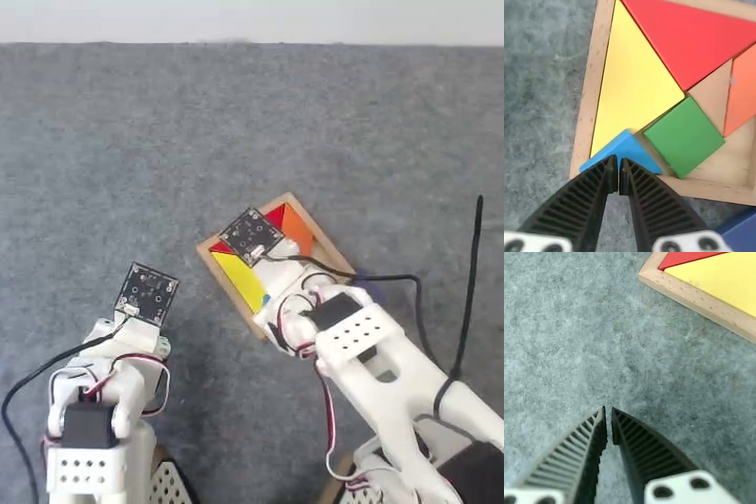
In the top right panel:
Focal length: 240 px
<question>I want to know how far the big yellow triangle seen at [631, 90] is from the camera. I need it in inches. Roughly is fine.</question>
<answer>Depth: 6 inches.</answer>
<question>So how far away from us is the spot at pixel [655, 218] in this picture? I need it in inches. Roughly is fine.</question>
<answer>It's roughly 3 inches from the lens.</answer>
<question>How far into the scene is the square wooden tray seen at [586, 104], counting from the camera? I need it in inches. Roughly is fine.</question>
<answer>5 inches, roughly.</answer>
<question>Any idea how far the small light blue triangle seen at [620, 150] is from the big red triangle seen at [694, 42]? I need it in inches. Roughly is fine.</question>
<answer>Somewhere around 3 inches.</answer>
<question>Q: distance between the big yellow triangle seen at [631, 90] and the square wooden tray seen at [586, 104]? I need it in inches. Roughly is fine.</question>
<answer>The distance is about 1 inch.</answer>
